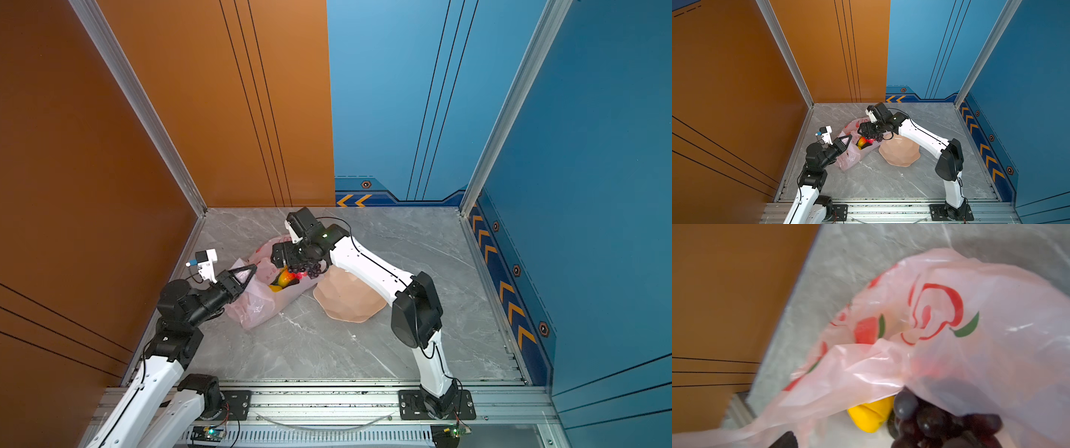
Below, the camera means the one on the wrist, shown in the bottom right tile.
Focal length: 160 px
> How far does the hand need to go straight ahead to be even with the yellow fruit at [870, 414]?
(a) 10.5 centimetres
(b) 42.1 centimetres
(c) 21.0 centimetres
a
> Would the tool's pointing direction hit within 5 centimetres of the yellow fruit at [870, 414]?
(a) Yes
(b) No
b
